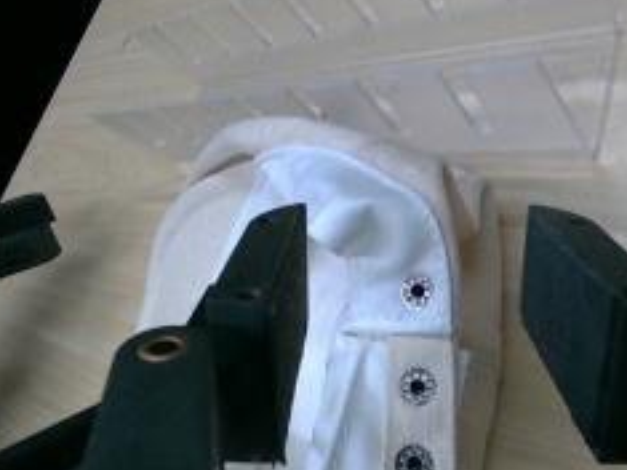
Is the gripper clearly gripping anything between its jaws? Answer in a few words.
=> No, the jaws are open
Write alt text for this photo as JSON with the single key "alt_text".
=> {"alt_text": "Black gripper jaws above a cream and white fabric item with metal snaps, on a pale wood-grain surface with a clear slotted plastic piece behind it."}
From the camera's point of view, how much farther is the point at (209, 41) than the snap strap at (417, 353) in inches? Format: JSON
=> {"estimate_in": 8.7}
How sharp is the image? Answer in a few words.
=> Slightly soft and low-resolution
